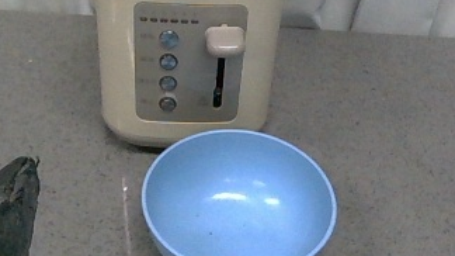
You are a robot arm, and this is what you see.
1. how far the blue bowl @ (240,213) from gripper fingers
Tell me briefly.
Close to 35.7 cm.
